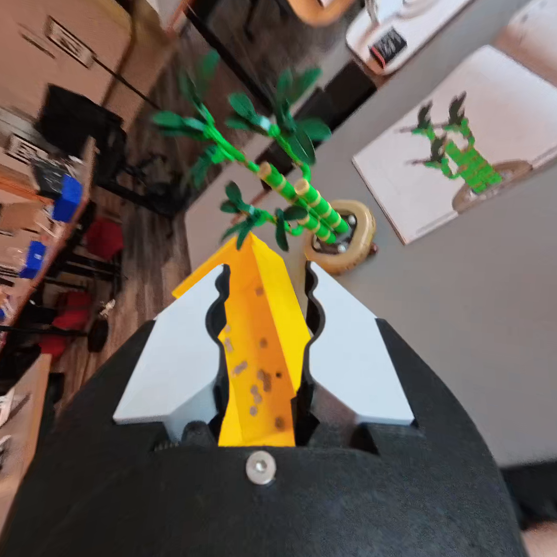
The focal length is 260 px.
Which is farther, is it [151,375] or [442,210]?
[442,210]

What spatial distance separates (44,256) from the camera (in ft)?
7.044

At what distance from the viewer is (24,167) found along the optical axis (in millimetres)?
4228

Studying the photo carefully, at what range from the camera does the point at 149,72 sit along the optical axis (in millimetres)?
4081

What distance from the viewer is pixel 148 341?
82 mm

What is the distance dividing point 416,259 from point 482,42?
0.953ft

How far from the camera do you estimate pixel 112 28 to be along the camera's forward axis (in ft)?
16.264

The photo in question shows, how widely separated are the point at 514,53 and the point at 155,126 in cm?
41.5

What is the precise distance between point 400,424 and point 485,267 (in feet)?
0.992

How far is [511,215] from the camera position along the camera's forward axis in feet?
0.941

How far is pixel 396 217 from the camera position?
36.3 cm

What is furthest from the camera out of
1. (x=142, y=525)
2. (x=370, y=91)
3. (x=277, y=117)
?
(x=370, y=91)

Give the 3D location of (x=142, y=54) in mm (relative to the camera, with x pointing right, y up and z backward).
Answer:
(-2407, 3900, -4584)

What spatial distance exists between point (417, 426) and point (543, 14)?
0.484 metres

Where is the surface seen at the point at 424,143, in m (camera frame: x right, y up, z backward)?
(0.196, 0.180, -0.364)

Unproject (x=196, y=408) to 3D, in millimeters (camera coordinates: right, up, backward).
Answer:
(-22, -35, -66)

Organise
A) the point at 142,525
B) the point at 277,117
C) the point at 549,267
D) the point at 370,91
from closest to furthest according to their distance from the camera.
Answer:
the point at 142,525, the point at 277,117, the point at 549,267, the point at 370,91

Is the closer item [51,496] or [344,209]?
[51,496]

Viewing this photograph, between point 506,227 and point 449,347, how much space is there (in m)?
0.142

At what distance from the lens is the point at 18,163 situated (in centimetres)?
443.6

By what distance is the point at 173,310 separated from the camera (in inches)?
3.78

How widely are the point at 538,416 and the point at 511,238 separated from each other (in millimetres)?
172

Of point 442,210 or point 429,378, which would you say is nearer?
point 429,378
